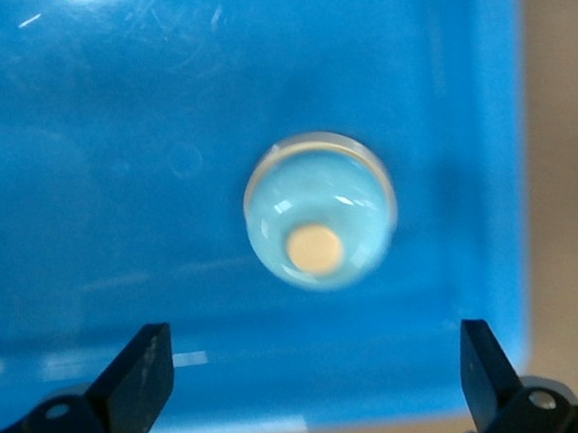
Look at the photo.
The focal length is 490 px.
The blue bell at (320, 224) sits 37mm from the gripper's fingertips.
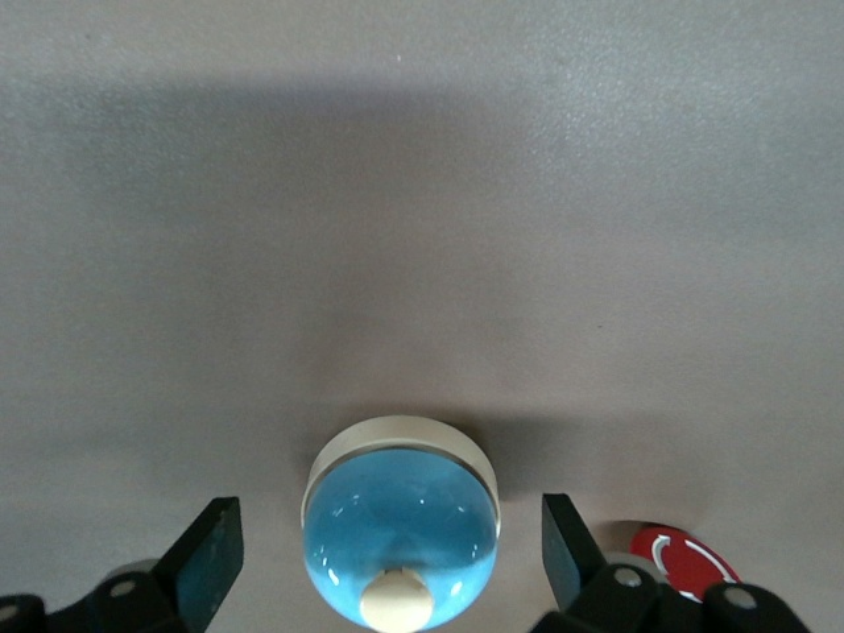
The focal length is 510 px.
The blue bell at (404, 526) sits 30mm from the gripper's fingertips.
